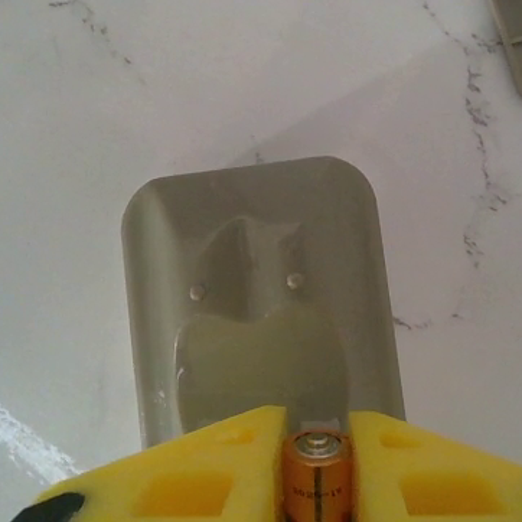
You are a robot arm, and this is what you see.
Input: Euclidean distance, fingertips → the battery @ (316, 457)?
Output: Approx. 8 mm
